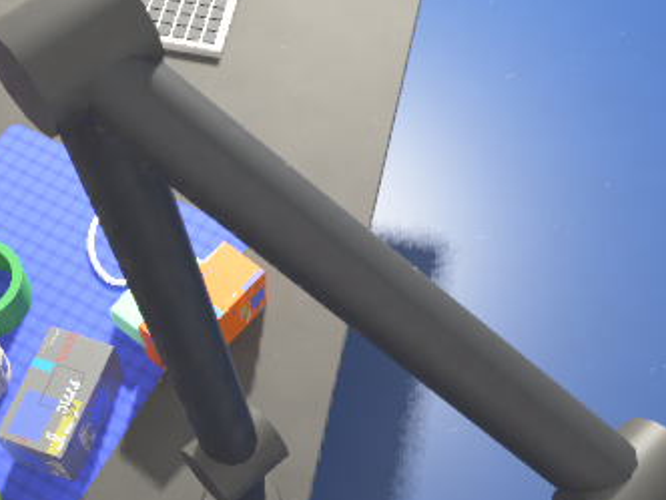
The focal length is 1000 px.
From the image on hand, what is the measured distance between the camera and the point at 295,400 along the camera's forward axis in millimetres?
1022

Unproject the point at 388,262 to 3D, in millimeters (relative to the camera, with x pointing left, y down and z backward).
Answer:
(-28, 6, -507)

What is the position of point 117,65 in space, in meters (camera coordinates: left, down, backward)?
(0.101, -0.086, -0.469)

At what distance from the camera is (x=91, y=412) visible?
0.952m

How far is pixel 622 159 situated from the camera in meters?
1.963

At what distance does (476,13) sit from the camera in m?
2.134

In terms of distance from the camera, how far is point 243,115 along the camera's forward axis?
1.199m

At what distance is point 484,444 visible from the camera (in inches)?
65.41

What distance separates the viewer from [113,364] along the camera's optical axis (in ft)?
3.205

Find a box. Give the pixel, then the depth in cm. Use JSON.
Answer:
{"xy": [61, 404], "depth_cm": 93.0}

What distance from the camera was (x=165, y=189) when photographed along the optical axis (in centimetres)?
55.4
